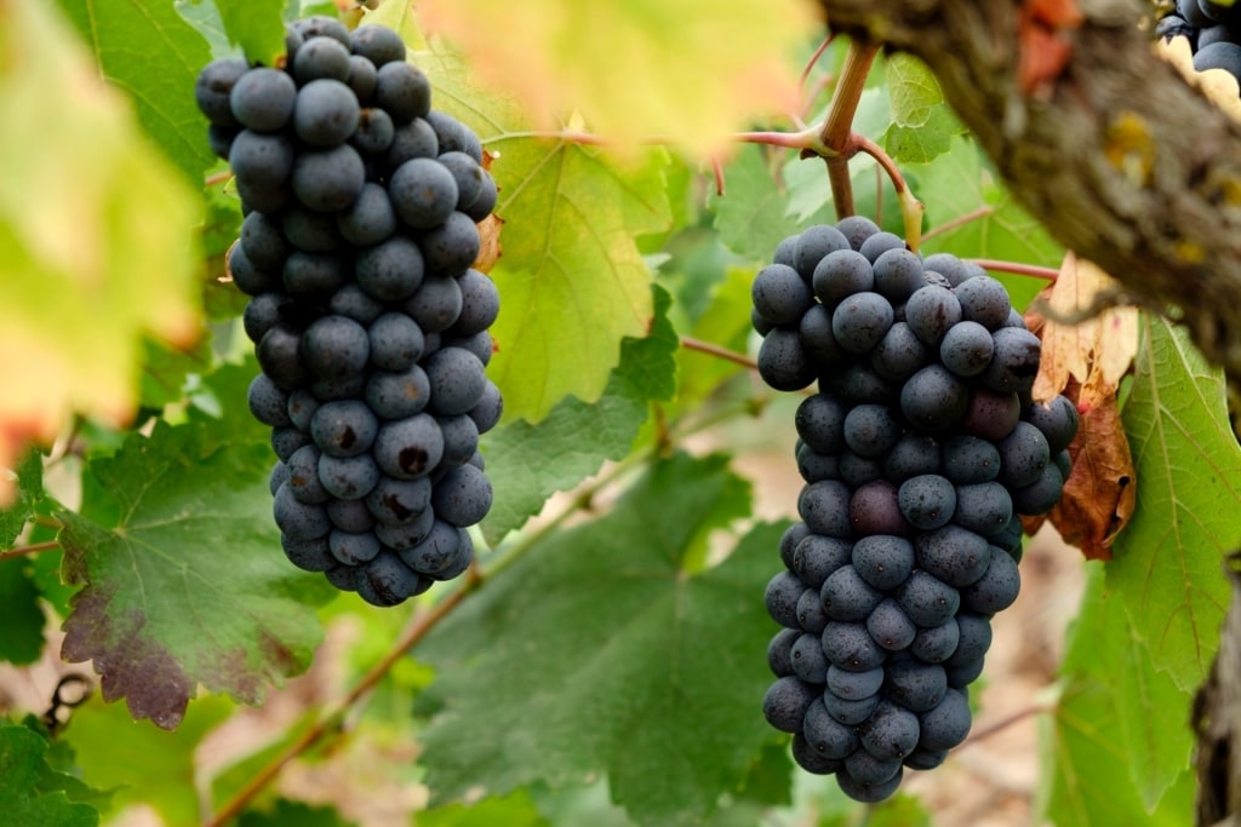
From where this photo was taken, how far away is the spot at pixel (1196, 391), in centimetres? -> 44.5 centimeters
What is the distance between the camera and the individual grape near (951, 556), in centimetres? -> 41.7 centimeters
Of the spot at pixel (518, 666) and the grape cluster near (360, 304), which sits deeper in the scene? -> The spot at pixel (518, 666)
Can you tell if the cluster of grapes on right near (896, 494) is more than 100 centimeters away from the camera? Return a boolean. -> False
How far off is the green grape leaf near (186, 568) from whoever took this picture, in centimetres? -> 49.0 centimeters
